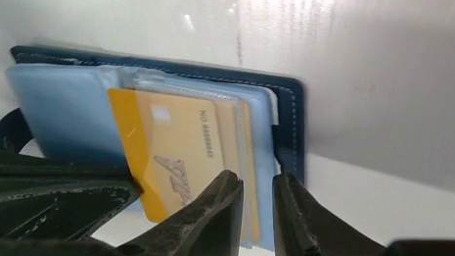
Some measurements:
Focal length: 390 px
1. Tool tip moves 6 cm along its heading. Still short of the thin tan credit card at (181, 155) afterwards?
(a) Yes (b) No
(b) No
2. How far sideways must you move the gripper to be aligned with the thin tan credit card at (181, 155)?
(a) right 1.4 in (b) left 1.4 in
(b) left 1.4 in
